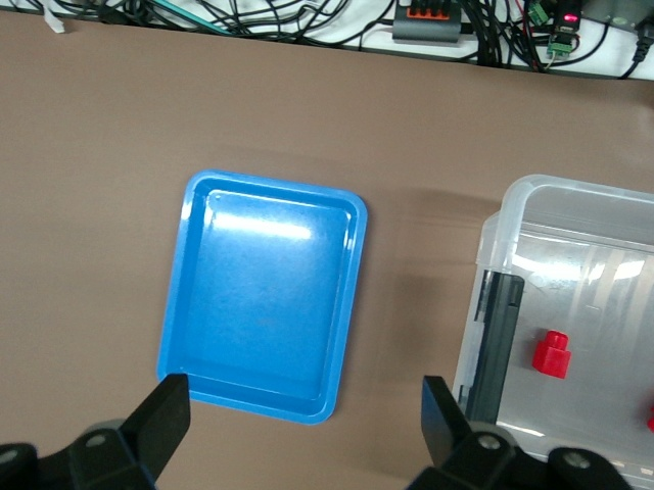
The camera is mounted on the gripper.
Of the spot at pixel [244, 397] and the spot at pixel [512, 223], which is a longer way from the camera?
The spot at pixel [244, 397]

